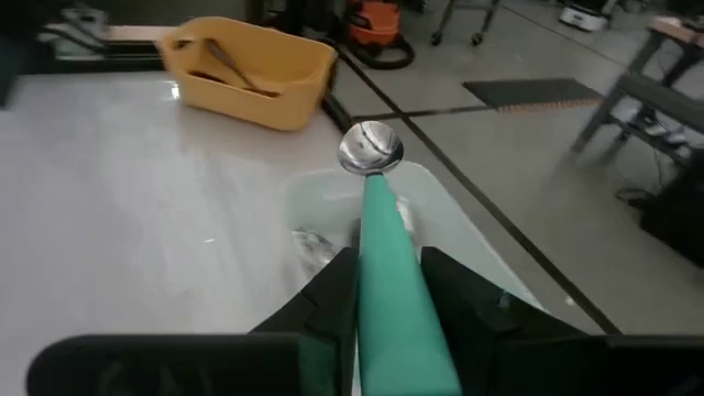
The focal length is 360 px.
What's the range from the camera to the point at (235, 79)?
53 centimeters
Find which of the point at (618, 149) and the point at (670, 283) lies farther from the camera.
the point at (618, 149)
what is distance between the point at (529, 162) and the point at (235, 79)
204 centimeters
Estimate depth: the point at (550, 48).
385 centimeters
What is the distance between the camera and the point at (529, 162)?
215 centimeters
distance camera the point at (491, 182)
193 centimeters
